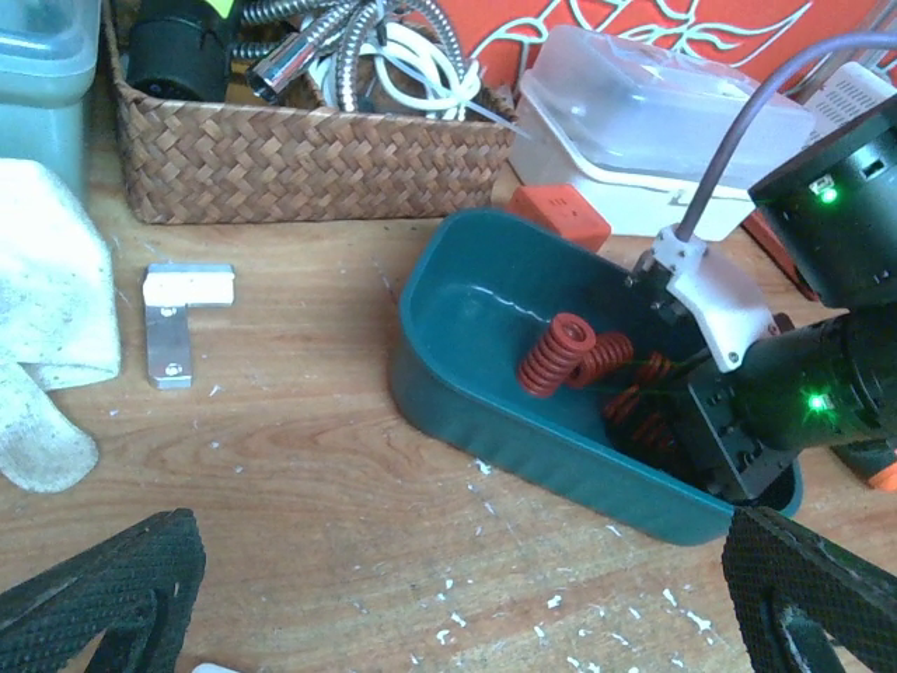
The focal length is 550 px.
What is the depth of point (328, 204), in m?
0.374
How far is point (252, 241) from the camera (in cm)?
36.1
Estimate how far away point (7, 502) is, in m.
0.219
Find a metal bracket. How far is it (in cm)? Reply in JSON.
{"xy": [177, 320], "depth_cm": 29.3}
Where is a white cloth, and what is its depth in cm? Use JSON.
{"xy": [42, 293], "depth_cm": 24.4}
